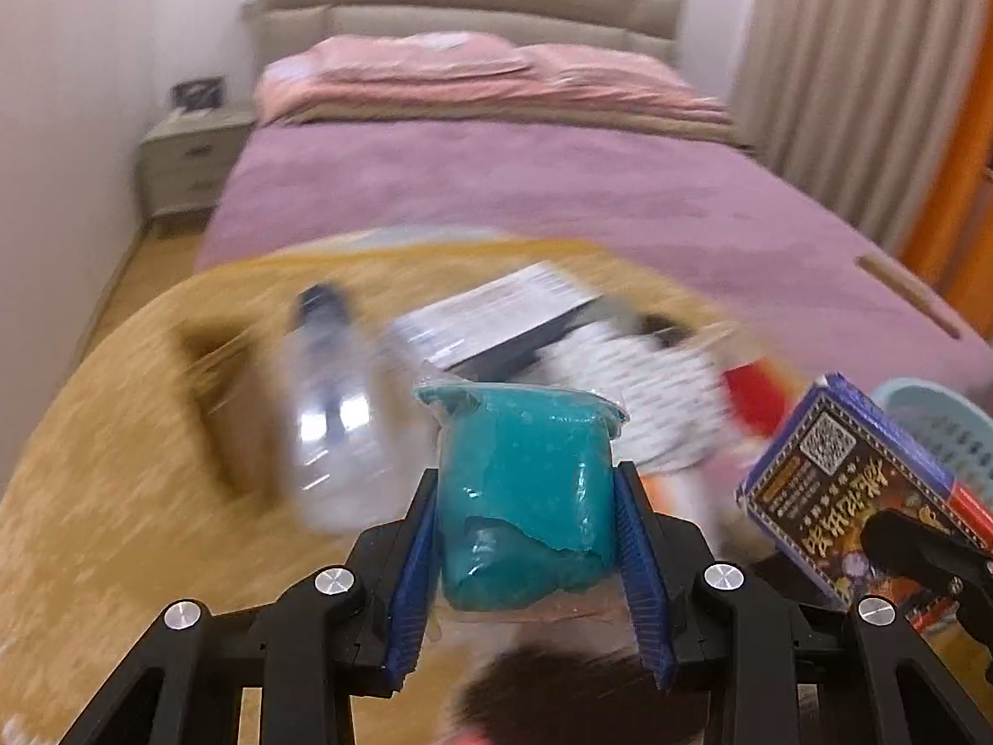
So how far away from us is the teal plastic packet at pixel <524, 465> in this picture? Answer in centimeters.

Its depth is about 10.7cm.

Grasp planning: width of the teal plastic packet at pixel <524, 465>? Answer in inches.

1.5in or so.

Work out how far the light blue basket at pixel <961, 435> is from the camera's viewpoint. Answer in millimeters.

Close to 434mm.

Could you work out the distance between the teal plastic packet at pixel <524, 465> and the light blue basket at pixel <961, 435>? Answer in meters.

About 0.587m apart.

